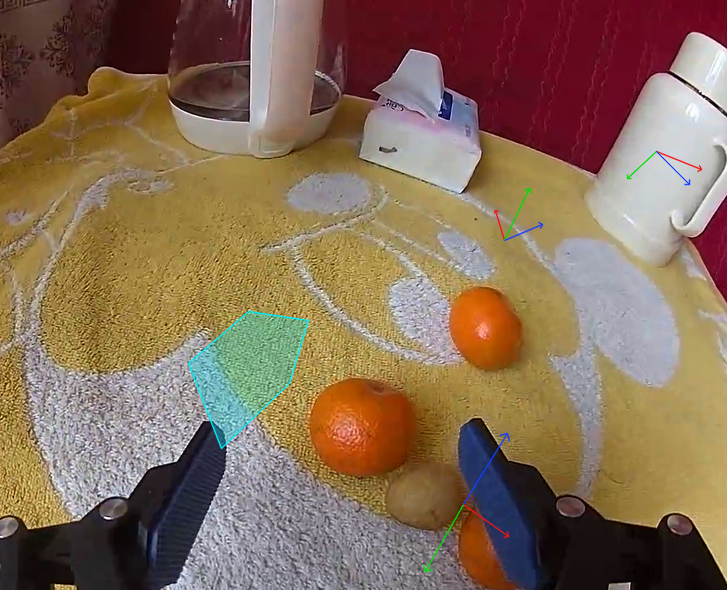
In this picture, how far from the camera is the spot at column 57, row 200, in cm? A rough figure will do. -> Close to 21 centimetres.
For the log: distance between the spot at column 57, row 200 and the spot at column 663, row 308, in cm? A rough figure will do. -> Just about 48 centimetres.
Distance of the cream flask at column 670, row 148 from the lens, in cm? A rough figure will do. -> 28 centimetres from the camera.
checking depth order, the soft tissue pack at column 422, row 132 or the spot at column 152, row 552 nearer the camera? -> The spot at column 152, row 552 sits closer.
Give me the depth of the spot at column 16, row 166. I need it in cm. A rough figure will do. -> 21 centimetres.
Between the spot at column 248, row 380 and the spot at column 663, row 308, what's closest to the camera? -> It looks like the spot at column 248, row 380 is nearer.
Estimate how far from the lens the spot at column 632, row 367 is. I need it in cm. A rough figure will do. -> 23 centimetres or so.
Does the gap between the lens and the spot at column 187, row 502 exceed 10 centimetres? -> no
